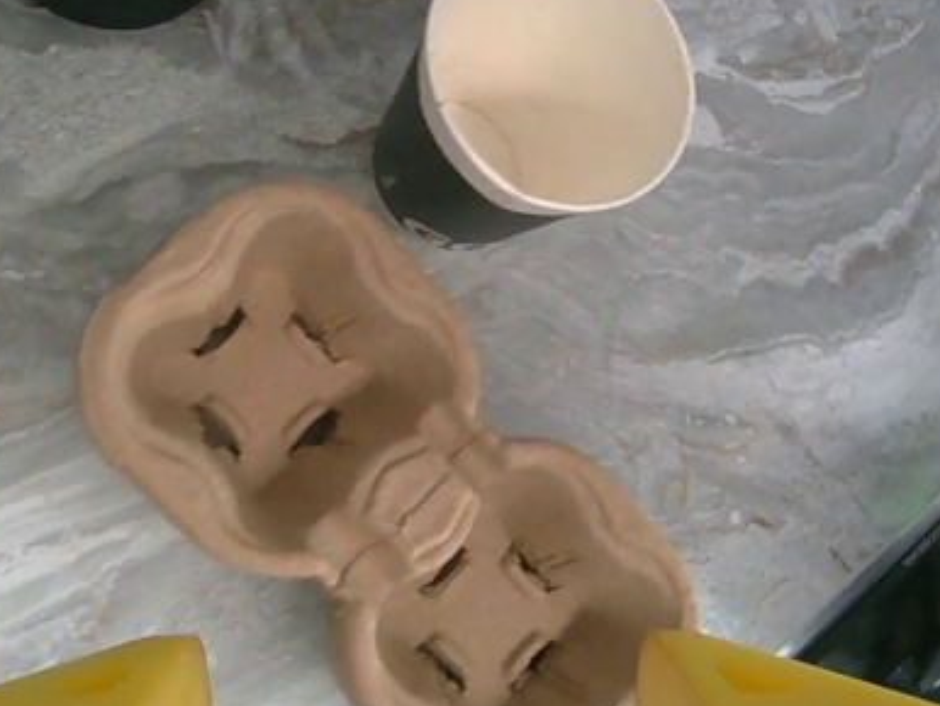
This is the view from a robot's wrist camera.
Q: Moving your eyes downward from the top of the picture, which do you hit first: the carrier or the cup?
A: The cup
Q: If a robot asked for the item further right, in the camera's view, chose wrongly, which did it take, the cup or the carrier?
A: The carrier
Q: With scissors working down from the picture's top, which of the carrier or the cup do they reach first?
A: The cup
